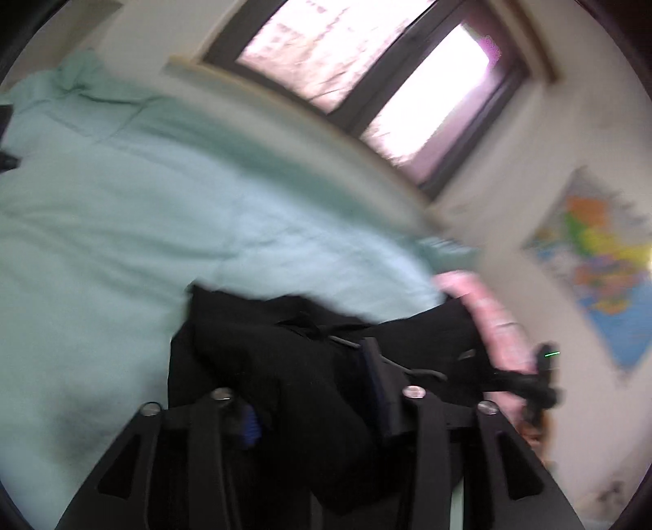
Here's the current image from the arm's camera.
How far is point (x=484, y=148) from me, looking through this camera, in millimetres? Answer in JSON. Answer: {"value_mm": 881}
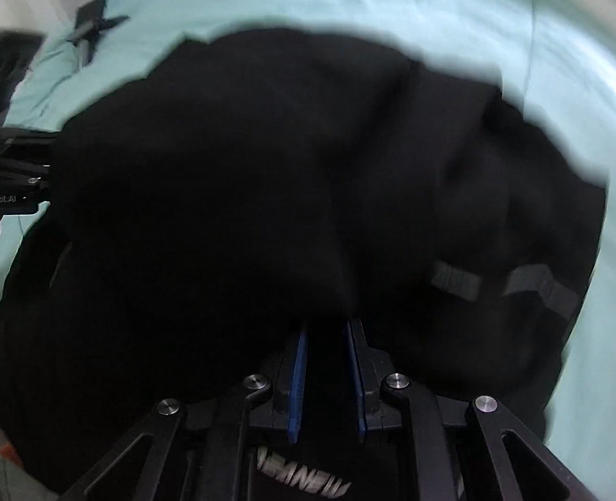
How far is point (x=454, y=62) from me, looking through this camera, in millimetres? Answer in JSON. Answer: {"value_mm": 309}
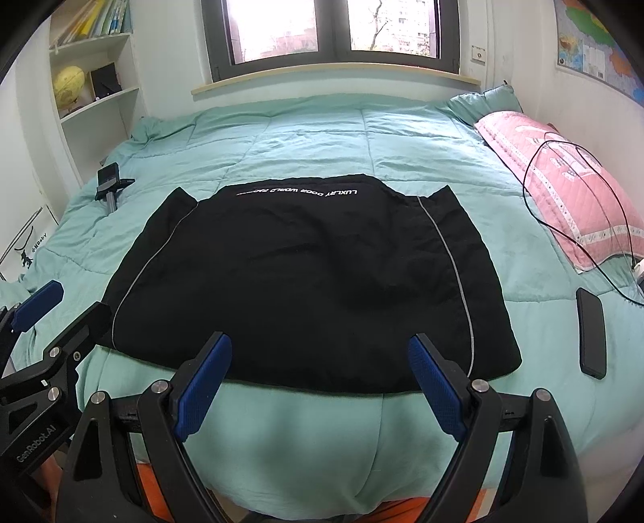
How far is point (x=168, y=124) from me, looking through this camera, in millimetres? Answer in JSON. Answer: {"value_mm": 833}
